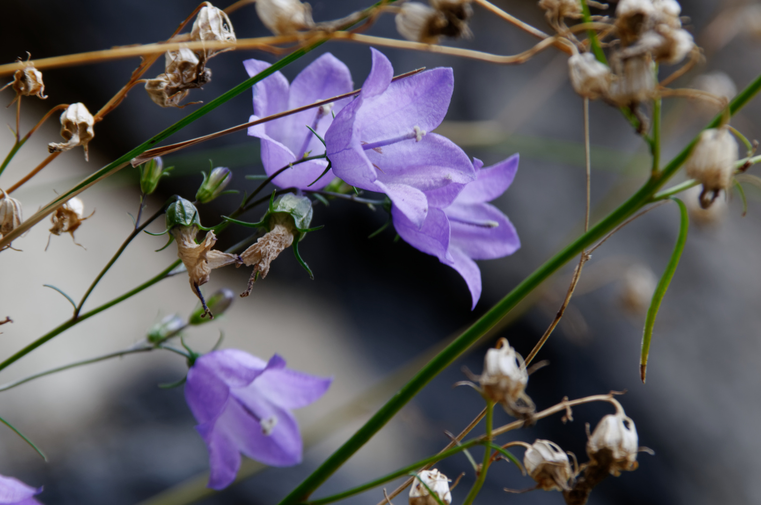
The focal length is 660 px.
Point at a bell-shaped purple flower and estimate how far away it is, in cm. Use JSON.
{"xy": [398, 138], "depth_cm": 7.5}
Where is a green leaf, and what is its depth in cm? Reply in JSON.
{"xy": [663, 287], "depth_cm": 6.2}
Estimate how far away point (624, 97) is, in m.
0.059
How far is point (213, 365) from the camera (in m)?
0.087
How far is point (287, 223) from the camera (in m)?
0.066
